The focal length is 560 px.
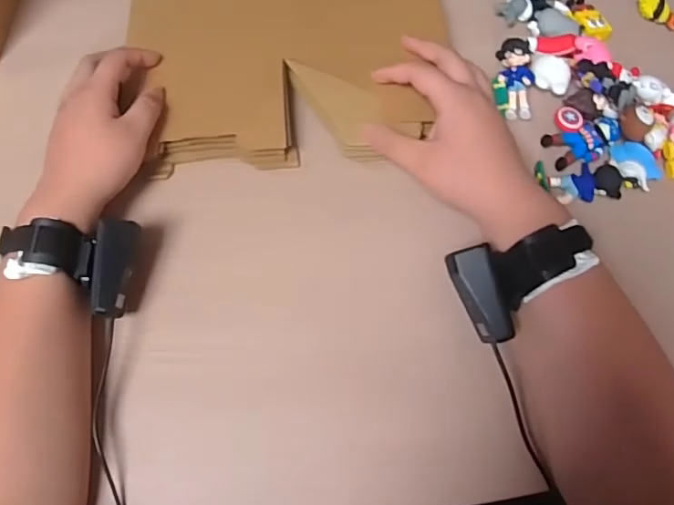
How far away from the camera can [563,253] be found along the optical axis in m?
0.36

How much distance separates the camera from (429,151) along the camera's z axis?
40.6 centimetres

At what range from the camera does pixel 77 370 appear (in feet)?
1.15

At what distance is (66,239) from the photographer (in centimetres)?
36.4

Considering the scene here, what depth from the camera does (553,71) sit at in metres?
0.47

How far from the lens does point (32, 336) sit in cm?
31.9

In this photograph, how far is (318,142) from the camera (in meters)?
0.46

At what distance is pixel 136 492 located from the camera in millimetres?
365
